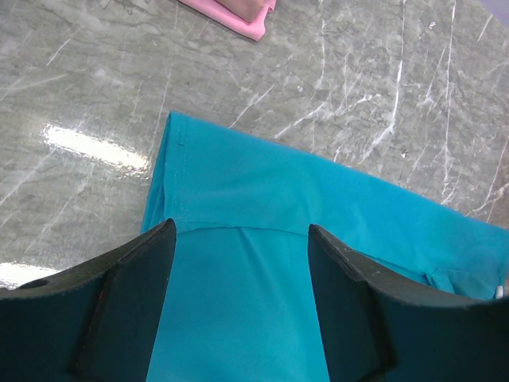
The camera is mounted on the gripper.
Q1. How much does the wrist need to advance for the fingertips to be even with the teal cloth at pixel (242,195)? Roughly is fine. Reply in plain English.
A1. I'd say 112 millimetres.

